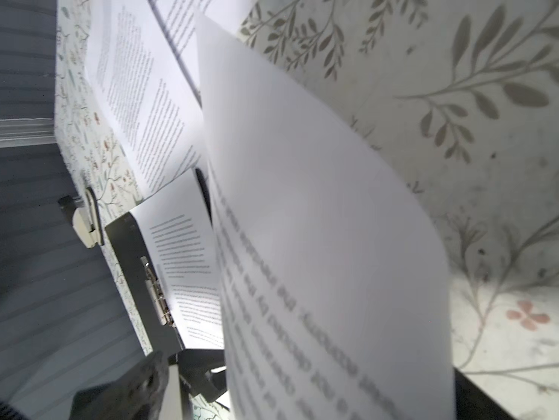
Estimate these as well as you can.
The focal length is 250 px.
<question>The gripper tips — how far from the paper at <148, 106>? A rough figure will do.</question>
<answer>About 28 cm.</answer>
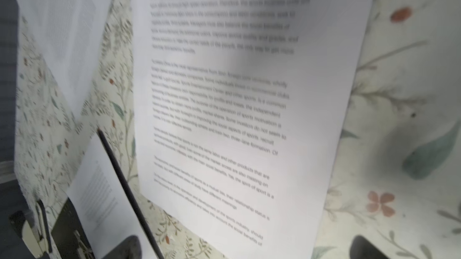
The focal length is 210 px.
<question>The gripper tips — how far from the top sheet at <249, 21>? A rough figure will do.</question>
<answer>About 13 cm.</answer>
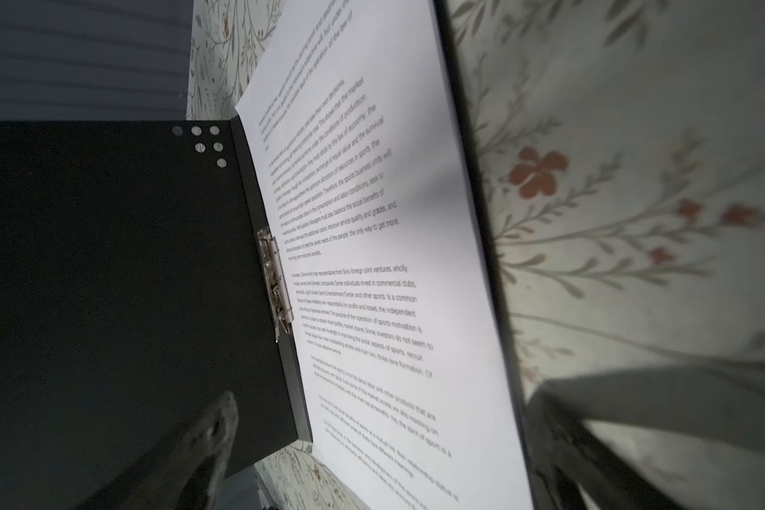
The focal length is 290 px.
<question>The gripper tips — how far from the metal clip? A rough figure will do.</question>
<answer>About 20 cm.</answer>
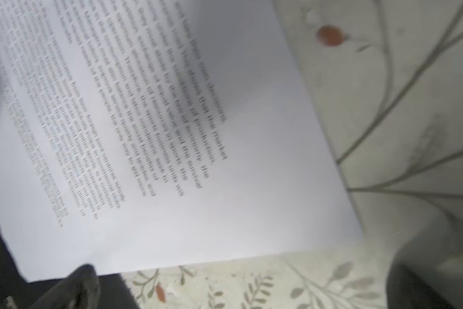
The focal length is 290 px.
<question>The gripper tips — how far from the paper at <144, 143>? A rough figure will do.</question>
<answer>About 8 cm.</answer>
